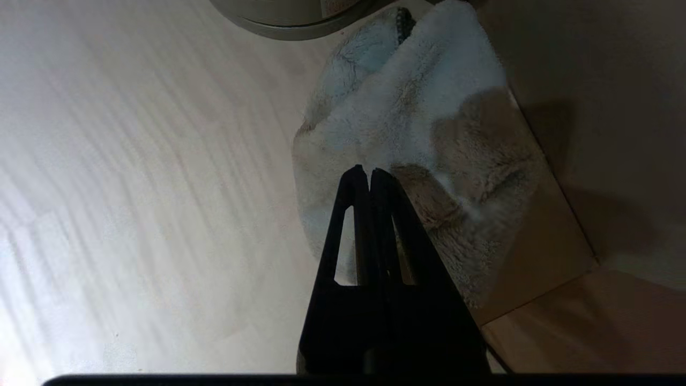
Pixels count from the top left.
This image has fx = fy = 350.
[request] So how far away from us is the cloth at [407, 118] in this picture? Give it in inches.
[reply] 6.3 inches.
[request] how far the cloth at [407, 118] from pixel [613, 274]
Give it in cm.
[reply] 18.9 centimeters.
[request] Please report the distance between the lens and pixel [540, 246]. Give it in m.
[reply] 0.231 meters.
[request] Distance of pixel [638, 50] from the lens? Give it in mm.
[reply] 129 millimeters.
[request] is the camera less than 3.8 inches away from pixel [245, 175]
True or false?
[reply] False.
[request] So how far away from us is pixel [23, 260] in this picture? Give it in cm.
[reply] 24.9 centimeters.
